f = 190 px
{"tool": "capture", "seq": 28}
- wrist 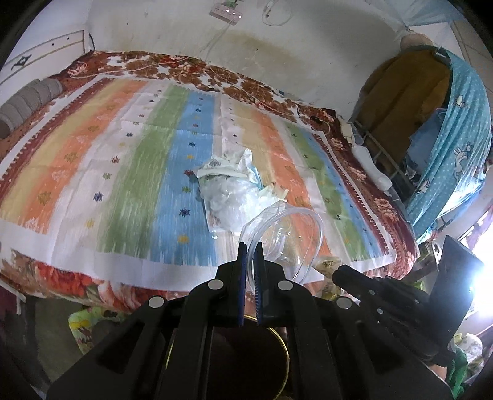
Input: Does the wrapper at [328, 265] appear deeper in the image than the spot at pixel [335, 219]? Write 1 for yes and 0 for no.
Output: 0
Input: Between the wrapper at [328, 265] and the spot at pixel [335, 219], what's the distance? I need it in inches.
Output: Around 16.6 inches.
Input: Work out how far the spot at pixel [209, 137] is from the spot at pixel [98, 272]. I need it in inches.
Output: Around 19.2 inches.
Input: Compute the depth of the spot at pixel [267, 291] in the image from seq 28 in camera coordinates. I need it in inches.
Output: Around 3.0 inches.
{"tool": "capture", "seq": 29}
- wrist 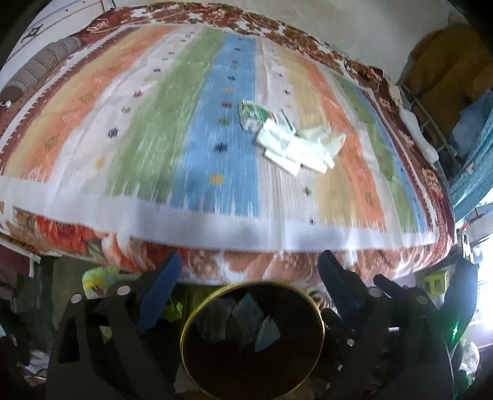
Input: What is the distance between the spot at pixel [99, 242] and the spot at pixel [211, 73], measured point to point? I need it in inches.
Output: Around 16.8 inches.
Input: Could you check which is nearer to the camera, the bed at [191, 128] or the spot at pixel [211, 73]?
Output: The bed at [191, 128].
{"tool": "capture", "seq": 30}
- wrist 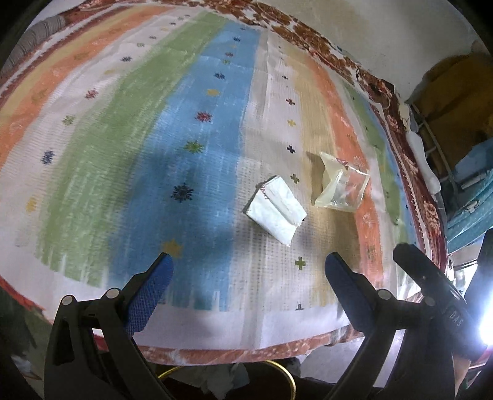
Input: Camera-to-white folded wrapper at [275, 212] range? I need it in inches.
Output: Around 8.5 inches.
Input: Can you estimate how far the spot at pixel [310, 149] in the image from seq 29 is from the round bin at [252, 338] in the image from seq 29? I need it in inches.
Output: Around 16.4 inches.
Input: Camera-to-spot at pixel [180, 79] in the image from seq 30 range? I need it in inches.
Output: Around 9.5 inches.
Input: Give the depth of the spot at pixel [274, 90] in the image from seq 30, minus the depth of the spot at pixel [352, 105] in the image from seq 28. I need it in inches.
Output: -35.6 inches.
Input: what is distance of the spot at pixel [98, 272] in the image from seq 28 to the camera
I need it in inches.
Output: Around 8.4 inches.
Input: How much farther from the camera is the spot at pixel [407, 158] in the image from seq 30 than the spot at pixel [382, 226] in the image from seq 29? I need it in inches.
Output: 13.0 inches.
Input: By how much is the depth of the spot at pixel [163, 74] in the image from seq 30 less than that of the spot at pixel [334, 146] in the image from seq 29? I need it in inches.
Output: 2.9 inches.
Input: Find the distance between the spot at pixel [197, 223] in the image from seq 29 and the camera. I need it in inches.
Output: Around 9.0 inches.
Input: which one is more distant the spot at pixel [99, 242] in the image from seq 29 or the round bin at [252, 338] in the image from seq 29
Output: The round bin at [252, 338] in the image from seq 29.
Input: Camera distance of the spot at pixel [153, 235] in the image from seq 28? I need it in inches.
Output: Around 11.9 inches.
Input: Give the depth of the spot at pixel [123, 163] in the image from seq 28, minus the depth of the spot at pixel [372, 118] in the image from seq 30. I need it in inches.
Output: -9.4 inches.
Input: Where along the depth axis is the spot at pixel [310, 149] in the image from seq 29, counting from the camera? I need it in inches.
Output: Around 12.0 inches.
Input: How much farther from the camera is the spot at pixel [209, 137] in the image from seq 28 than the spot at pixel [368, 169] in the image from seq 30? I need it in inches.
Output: 6.9 inches.
